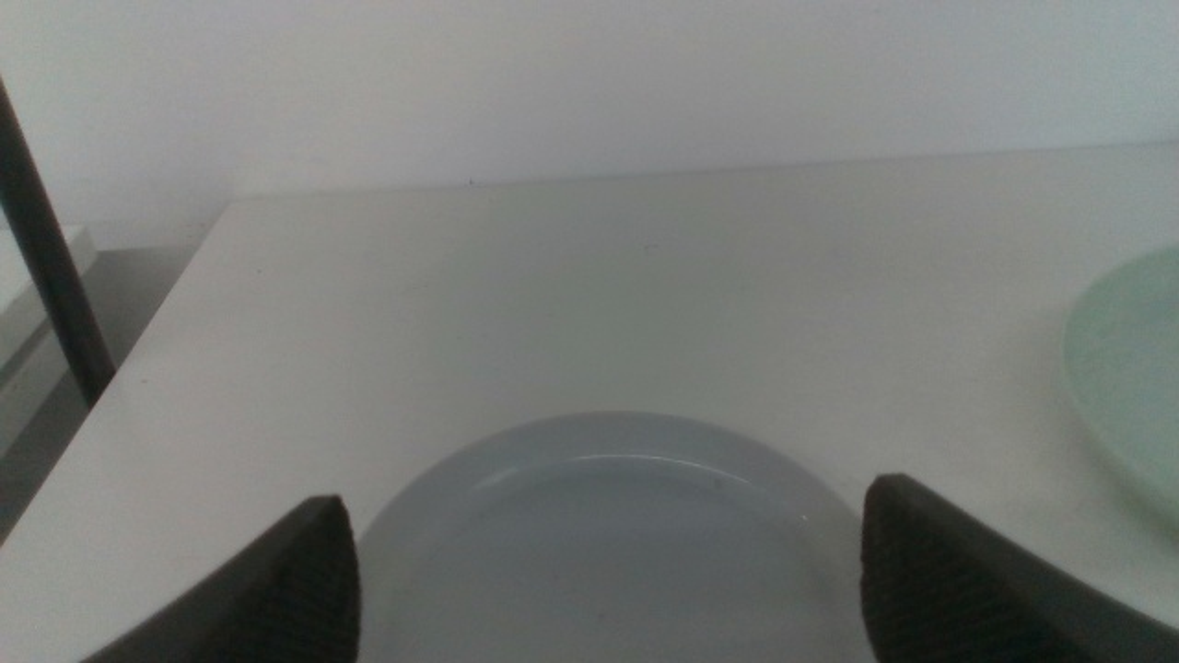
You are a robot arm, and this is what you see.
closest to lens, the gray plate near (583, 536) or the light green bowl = The gray plate.
